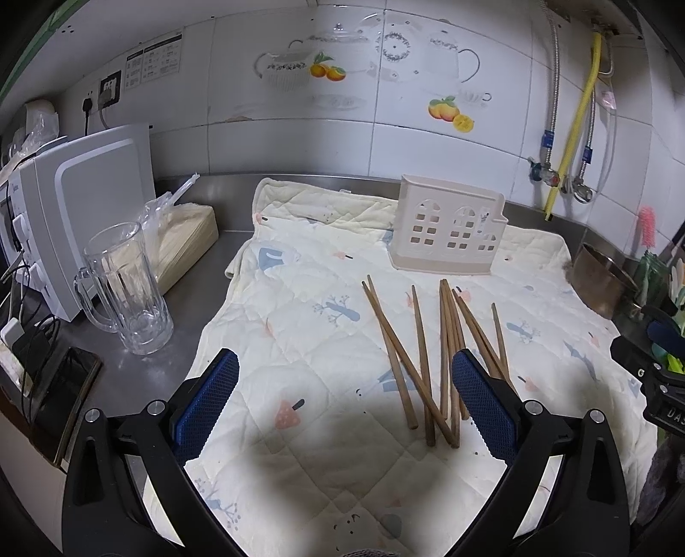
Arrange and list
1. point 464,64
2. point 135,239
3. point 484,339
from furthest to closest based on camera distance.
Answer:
1. point 464,64
2. point 484,339
3. point 135,239

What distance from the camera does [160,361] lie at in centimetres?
23.5

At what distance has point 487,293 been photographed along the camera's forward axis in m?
0.385

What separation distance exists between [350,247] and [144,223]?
353mm

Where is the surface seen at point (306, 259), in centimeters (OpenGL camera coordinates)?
(-6.1, 2.9, -41.9)

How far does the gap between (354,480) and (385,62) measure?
0.588 m

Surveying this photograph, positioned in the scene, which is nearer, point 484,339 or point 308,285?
point 484,339

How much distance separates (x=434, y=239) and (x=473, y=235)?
2.71 inches

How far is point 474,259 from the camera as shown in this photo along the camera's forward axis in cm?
41.5

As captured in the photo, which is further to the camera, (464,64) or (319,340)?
(464,64)

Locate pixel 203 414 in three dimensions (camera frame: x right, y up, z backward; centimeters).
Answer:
(-4.8, -4.7, -7.2)

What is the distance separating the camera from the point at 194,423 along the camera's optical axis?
65 millimetres

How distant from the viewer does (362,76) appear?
1.242 ft

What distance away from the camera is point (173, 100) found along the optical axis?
0.372 meters

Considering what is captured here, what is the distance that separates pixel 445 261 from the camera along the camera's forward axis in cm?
41.3

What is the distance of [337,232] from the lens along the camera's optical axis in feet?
1.595

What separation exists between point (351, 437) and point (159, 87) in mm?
694

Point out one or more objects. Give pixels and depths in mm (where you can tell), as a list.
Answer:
- glass mug [124, 291]
- beige plastic utensil holder [448, 232]: 384 mm
- cream quilted mat [308, 326]: 300 mm
- white appliance [81, 223]
